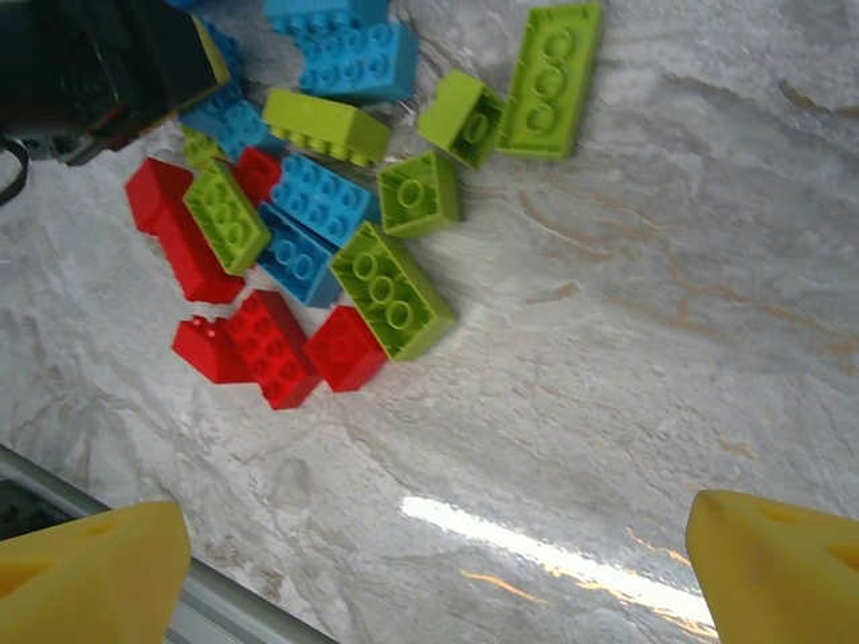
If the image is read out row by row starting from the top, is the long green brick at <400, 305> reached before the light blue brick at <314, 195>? No
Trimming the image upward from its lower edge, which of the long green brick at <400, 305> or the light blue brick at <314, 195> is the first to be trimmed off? The long green brick
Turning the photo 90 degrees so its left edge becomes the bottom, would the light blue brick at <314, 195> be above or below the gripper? Below
